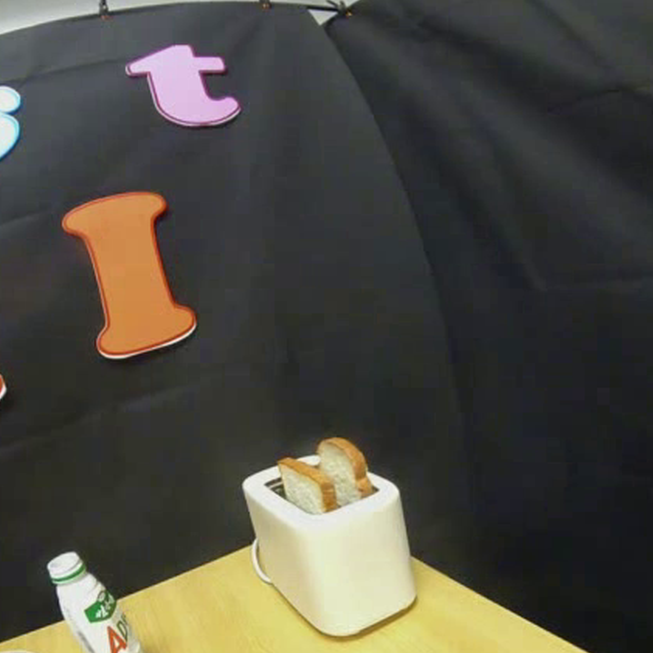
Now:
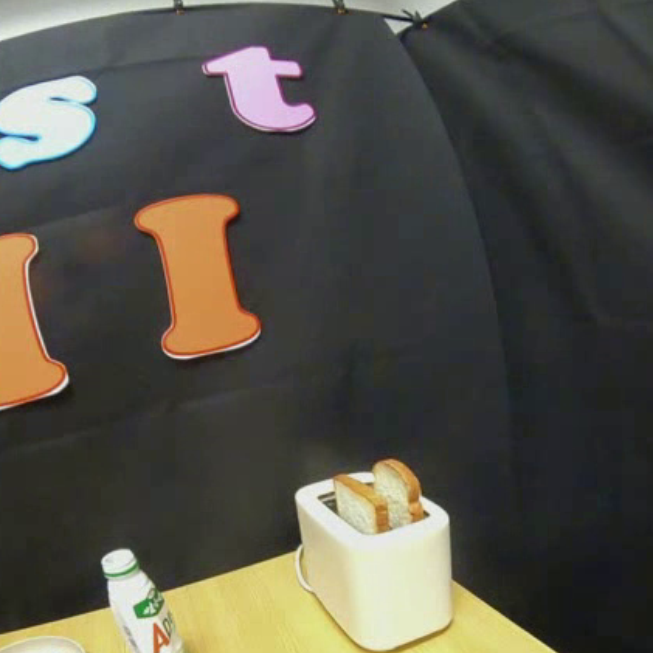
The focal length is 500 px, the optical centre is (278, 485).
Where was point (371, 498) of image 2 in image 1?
[317, 478]
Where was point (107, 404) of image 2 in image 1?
[47, 411]
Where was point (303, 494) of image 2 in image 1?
[250, 482]
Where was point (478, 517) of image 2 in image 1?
[431, 490]
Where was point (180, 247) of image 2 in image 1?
[109, 247]
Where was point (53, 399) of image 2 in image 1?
out of view
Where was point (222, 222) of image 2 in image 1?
[150, 219]
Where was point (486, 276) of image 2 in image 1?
[420, 255]
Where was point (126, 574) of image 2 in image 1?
[73, 577]
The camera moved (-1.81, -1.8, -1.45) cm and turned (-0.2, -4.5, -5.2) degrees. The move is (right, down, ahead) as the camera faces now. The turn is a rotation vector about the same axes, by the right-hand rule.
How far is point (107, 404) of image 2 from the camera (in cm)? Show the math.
In image 1: (47, 411)
Lens distortion: too large to triangulate
Depth ≈ 72.1 cm
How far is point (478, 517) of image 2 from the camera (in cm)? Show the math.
In image 1: (431, 490)
Lens distortion: too large to triangulate
Depth ≈ 96.6 cm
